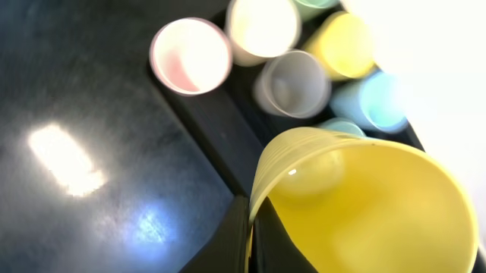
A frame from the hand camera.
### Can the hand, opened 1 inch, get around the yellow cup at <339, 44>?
no

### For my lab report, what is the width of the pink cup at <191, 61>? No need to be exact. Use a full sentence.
For the pink cup at <191, 61>, the width is 3 inches.

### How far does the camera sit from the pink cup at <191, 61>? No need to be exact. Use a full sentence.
Looking through the camera, the pink cup at <191, 61> is about 10 inches away.

